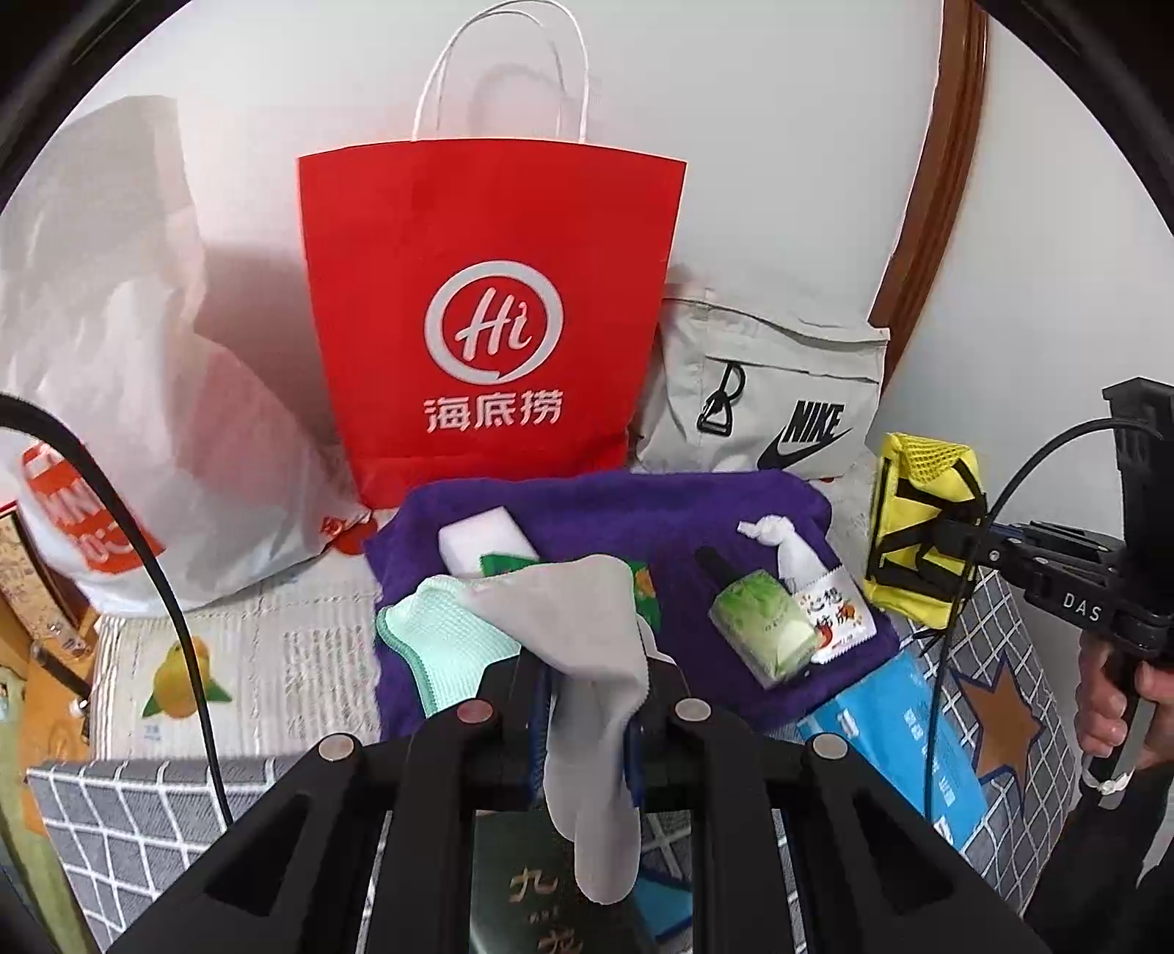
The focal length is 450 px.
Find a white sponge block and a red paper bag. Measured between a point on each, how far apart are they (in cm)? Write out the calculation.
White sponge block: pixel (491, 531), depth ≈ 30.0 cm
Red paper bag: pixel (486, 282), depth ≈ 23.6 cm
Offset across the image ≈ 14.7 cm
Depth offset = 30.0 - 23.6 = 6.4 cm
Straight-line distance = √(offset across the image² + depth offset²) = √(14.7² + 6.4²) = 16.0 cm
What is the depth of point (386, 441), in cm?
30.1
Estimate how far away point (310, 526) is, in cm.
28.8
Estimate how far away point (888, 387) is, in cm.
60.4
